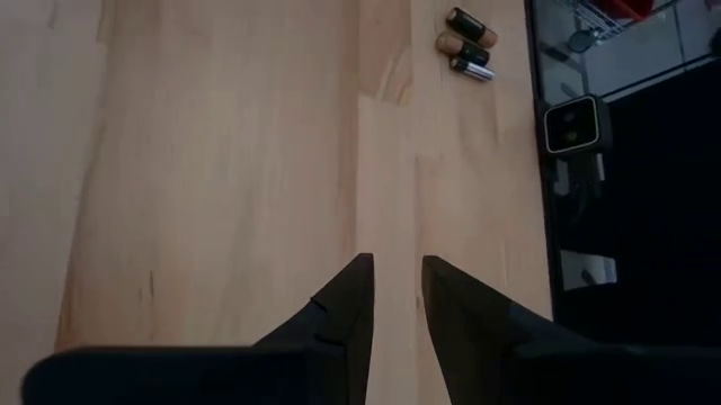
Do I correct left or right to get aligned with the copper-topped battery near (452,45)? right
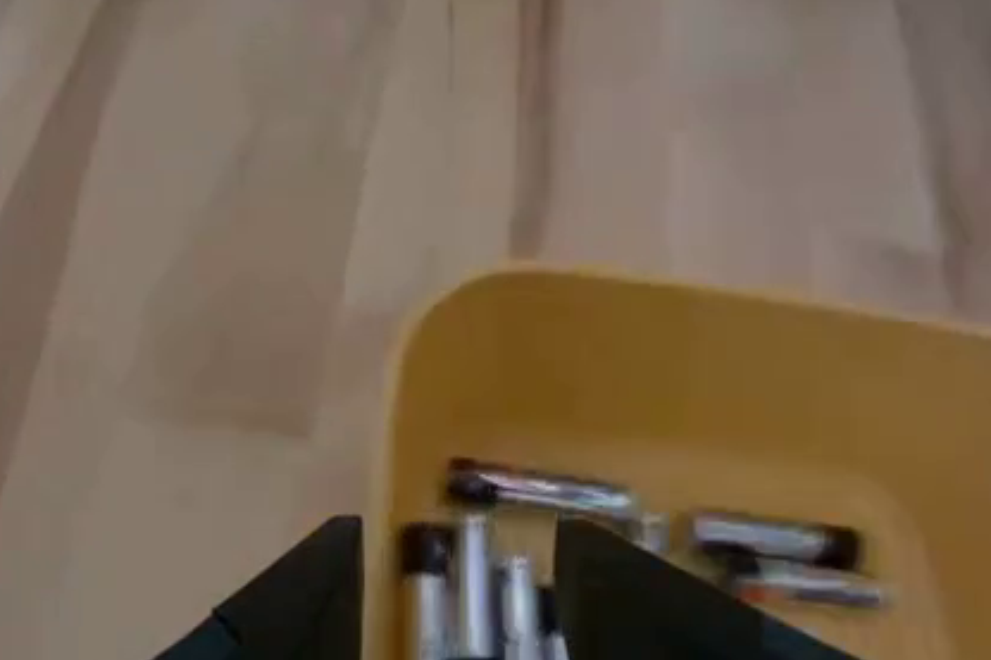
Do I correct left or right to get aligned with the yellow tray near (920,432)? right
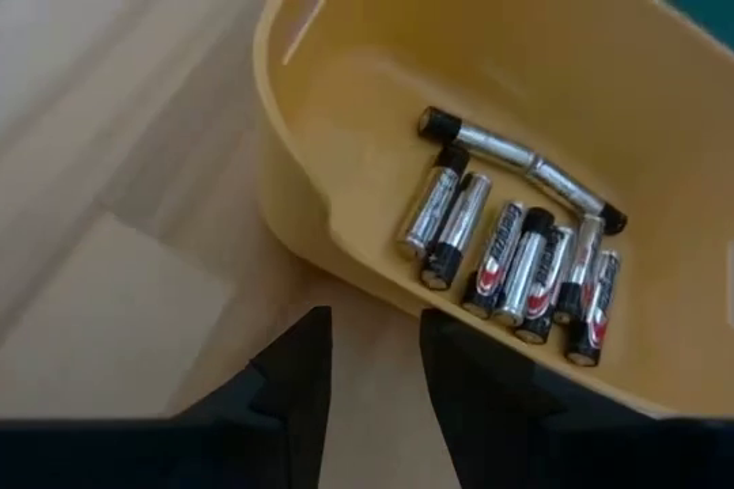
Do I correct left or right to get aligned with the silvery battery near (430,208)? right
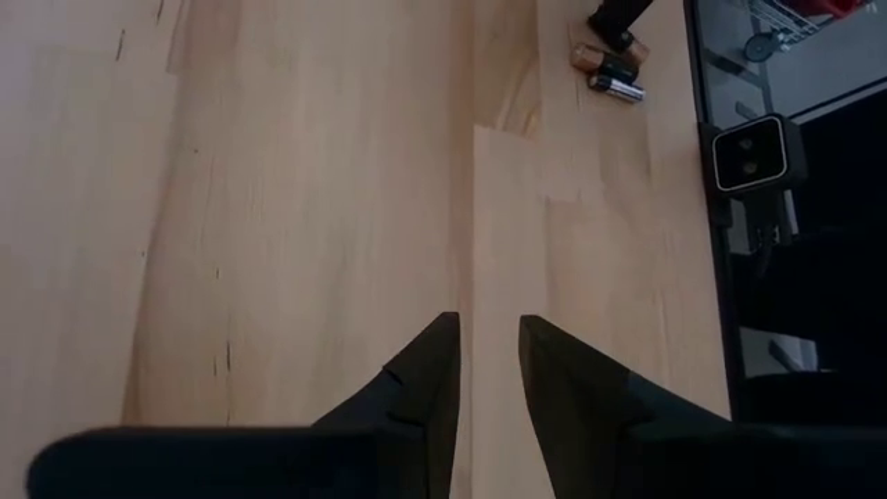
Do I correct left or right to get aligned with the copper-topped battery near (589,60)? right
